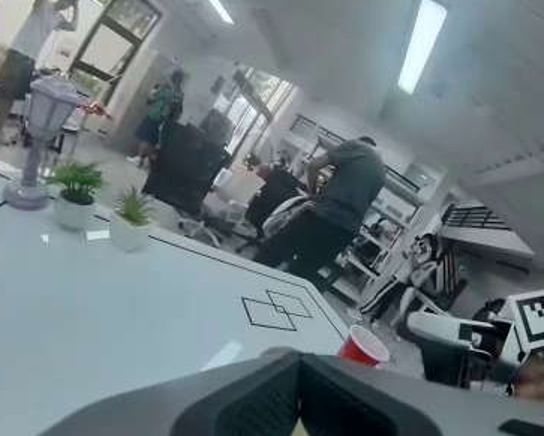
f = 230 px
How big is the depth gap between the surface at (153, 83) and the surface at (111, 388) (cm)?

approximately 333.8 cm

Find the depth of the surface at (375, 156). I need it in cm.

approximately 140.5 cm

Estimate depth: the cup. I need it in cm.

approximately 26.5 cm

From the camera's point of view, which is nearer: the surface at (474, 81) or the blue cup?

can't see any blue cup

